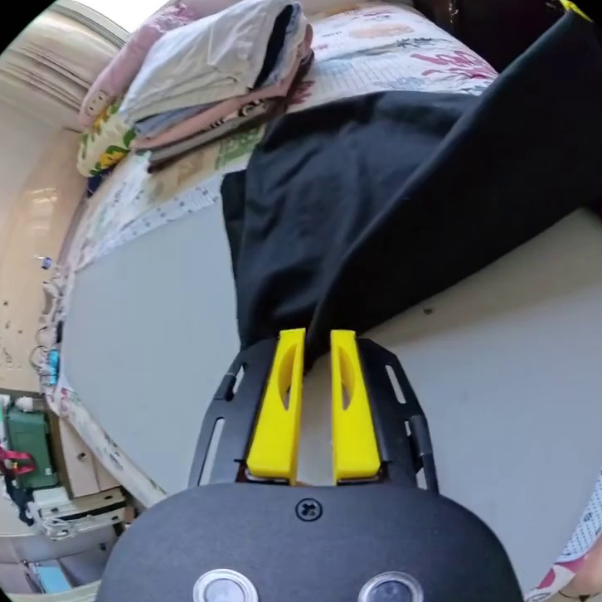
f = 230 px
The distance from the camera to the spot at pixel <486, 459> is 11.3 cm.
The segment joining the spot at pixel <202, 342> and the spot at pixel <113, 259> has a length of 49.9 cm.
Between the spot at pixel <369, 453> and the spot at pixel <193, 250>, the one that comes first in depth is the spot at pixel <369, 453>.
